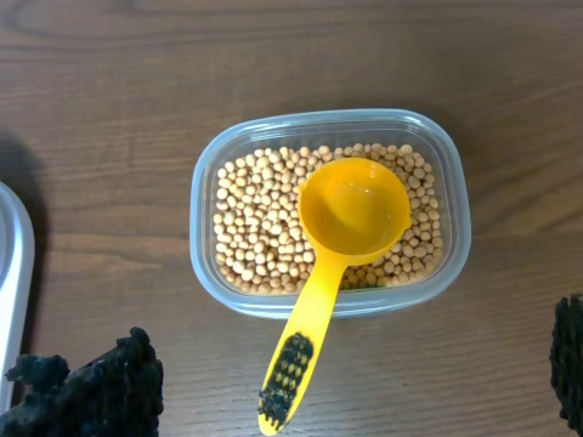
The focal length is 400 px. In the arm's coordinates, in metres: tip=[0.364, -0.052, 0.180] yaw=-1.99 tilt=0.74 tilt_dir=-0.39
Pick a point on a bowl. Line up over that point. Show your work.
Bowl: at (343, 128)
Spot straight below the gripper: (350, 348)
Gap right in the image ≈ -0.004 m
Gap up in the image ≈ 0.131 m
Image right, in the arm's axes = (cos(yaw), sin(yaw)) = (cos(-1.99), sin(-1.99)) = (-0.407, -0.913)
Image up, in the arm's axes = (-sin(yaw), cos(yaw)) = (0.913, -0.407)
Move = gap right * image right + gap up * image up = -0.004 * (-0.407, -0.913) + 0.131 * (0.913, -0.407) = (0.121, -0.050) m
New position = tip + move = (0.364, -0.052) + (0.121, -0.050) = (0.485, -0.102) m
Distance to move = sqrt(0.121^2 + (-0.050)^2) = 0.131 m
Lined up before the move (within 0.02 m)? 0.131 >= 0.02, so no
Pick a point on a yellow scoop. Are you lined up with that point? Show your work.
Yellow scoop: at (354, 202)
Spot straight below the gripper: (350, 348)
Gap right in the image ≈ 0.003 m
Gap up in the image ≈ 0.087 m
Image right, in the arm's axes = (cos(yaw), sin(yaw)) = (cos(-1.99), sin(-1.99)) = (-0.407, -0.913)
Image up, in the arm's axes = (-sin(yaw), cos(yaw)) = (0.913, -0.407)
Move = gap right * image right + gap up * image up = 0.003 * (-0.407, -0.913) + 0.087 * (0.913, -0.407) = (0.078, -0.038) m
New position = tip + move = (0.364, -0.052) + (0.078, -0.038) = (0.442, -0.090) m
Distance to move = sqrt(0.078^2 + (-0.038)^2) = 0.087 m
Lined up (within 0.02 m)? 0.087 >= 0.02, so no
